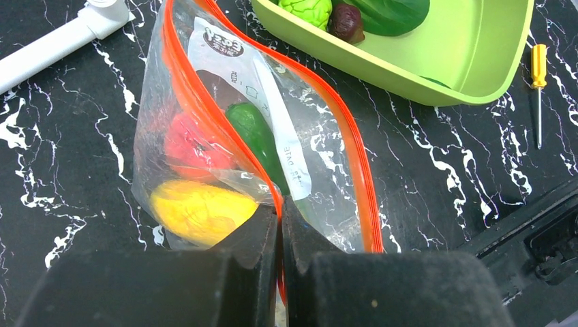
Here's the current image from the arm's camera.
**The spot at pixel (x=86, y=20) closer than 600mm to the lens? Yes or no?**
yes

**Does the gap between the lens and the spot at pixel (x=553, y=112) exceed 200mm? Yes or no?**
yes

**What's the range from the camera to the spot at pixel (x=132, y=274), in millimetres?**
It's about 32mm away.

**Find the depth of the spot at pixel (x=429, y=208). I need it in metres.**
About 0.391m.

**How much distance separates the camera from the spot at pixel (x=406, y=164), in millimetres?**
About 395mm from the camera.

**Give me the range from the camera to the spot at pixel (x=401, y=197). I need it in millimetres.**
Roughly 387mm.

